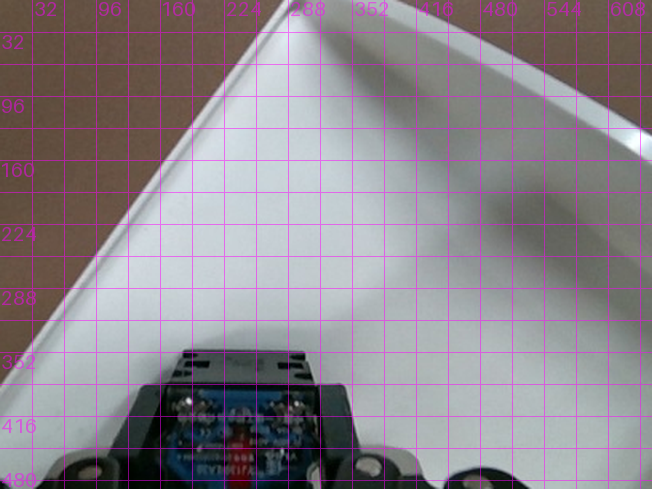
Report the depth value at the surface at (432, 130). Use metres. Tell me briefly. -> The depth is 0.163 metres.
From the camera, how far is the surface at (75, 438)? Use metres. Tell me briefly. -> Looks like 0.162 metres.
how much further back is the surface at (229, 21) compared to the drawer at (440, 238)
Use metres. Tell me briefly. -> The surface at (229, 21) sits 0.058 metres further back.
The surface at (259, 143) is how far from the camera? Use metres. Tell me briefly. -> The camera is 0.157 metres from the surface at (259, 143).
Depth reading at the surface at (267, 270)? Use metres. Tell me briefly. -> That's 0.163 metres.
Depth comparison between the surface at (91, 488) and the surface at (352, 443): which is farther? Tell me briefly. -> The surface at (352, 443), it's more distant.
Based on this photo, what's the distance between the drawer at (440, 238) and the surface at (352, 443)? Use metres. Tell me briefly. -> About 0.062 metres.
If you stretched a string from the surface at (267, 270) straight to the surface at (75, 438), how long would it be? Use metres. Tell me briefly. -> Close to 0.067 metres.
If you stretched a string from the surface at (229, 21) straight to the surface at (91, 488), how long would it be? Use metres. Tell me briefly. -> 0.174 metres
